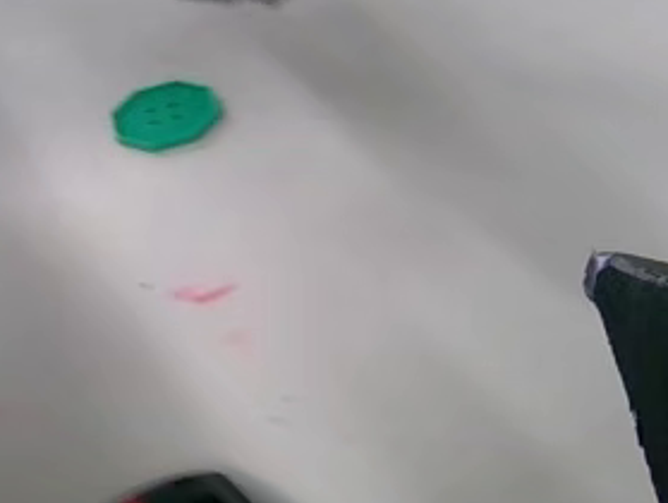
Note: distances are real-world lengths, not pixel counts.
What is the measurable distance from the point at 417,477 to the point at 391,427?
19 mm

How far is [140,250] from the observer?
0.34m

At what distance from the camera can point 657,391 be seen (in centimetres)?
9.5

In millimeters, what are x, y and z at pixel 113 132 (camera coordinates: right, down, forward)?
(-97, -52, 399)

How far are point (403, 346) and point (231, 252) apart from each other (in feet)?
0.25

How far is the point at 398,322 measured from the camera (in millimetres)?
310

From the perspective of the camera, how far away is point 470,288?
0.32 m

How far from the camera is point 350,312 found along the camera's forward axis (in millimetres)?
315

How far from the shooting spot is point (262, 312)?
317mm

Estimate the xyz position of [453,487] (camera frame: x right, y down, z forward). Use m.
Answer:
(0.031, 0.063, 0.263)

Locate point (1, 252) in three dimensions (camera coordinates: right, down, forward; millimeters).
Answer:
(-129, 0, 347)

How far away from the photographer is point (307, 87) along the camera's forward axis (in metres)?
0.42

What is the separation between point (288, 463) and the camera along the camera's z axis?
0.885 ft

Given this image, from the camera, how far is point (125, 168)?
0.38 meters
